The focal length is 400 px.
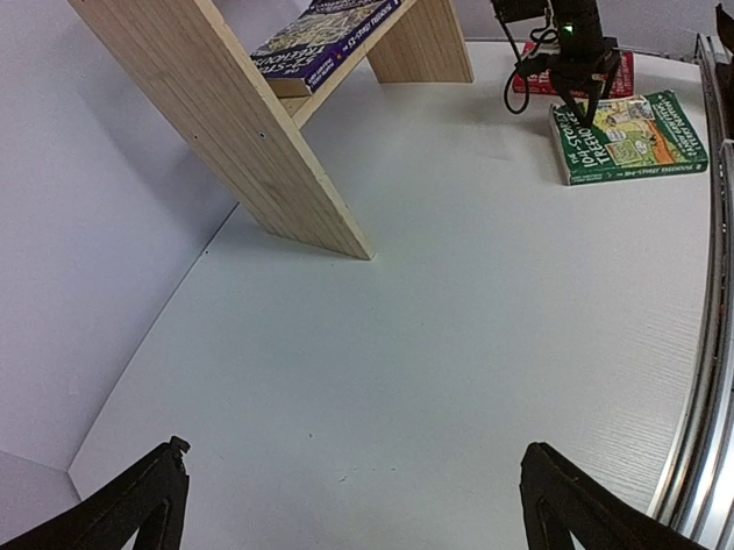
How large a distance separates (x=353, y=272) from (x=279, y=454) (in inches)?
9.25

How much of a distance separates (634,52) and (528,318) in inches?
22.82

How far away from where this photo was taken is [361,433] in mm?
379

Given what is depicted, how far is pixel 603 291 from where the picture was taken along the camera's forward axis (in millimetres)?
358

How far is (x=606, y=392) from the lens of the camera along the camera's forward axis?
308 millimetres

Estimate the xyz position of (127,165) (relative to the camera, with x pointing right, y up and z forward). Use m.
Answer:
(-0.368, 0.168, 0.518)

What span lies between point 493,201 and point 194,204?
0.486 meters

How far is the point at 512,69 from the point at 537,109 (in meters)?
0.135

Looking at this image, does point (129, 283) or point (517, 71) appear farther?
point (129, 283)

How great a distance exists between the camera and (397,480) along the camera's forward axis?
0.340 meters

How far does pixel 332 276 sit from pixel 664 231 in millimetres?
409

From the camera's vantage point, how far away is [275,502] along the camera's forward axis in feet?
1.204

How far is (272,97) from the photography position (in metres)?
0.307

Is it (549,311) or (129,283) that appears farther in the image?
(129,283)

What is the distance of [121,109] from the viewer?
482 mm

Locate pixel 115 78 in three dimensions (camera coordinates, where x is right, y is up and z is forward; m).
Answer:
(-0.373, 0.292, 0.457)

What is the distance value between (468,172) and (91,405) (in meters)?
0.709

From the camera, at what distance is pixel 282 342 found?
1.570 feet

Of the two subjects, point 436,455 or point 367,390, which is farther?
point 367,390

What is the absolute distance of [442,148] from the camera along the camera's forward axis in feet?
1.818

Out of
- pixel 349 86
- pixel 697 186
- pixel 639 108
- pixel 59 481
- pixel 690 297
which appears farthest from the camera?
pixel 349 86

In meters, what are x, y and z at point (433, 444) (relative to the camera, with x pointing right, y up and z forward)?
(0.063, -0.159, 0.347)

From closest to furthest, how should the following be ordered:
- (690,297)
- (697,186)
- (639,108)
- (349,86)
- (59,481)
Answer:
(690,297) → (697,186) → (639,108) → (59,481) → (349,86)
